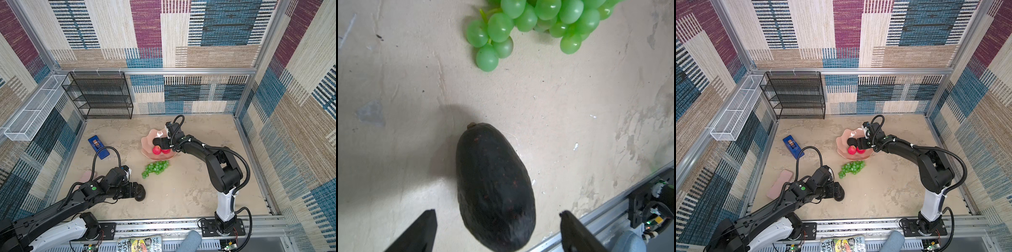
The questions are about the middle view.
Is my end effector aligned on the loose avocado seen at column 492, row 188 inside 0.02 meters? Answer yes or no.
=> Yes
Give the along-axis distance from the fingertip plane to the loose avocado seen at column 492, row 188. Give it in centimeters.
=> 1.6 centimeters
